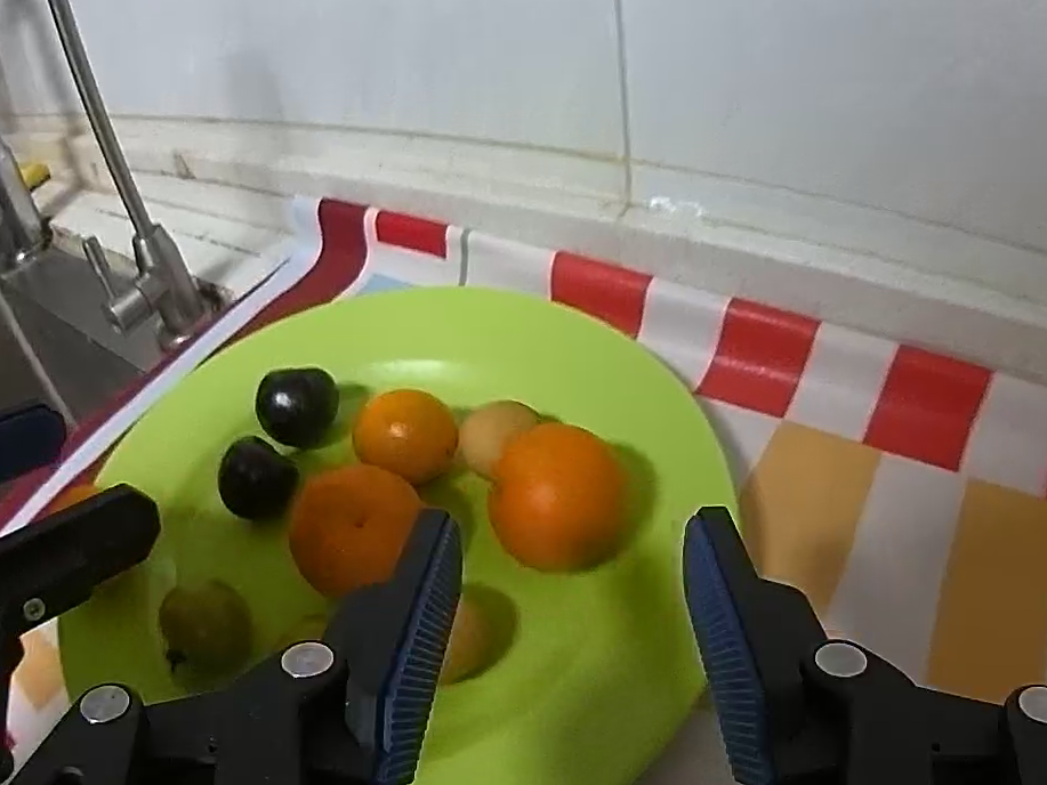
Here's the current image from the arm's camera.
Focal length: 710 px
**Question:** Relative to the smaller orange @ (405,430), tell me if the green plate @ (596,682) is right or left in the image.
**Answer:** Right

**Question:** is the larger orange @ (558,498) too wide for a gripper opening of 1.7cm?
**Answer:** Yep

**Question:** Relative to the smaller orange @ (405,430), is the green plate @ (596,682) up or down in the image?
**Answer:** Down

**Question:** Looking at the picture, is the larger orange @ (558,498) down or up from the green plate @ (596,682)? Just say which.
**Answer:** Up

